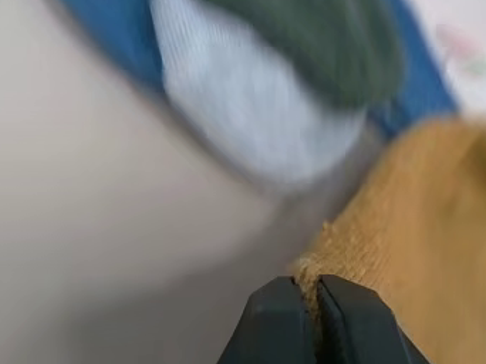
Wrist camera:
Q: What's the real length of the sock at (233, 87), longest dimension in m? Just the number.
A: 0.059
